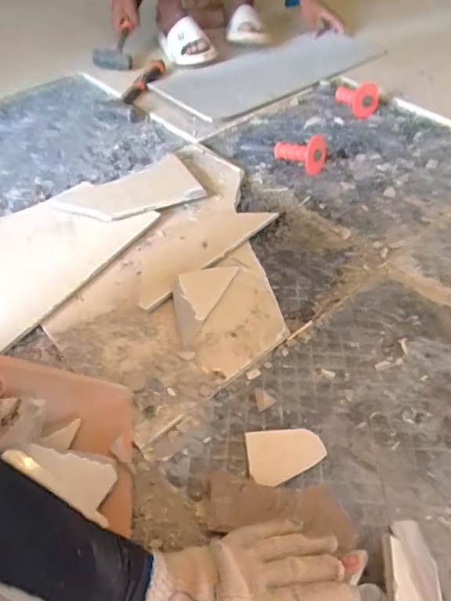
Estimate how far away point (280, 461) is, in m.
0.540
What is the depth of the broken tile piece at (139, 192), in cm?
85.3
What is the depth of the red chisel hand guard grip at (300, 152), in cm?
94.5
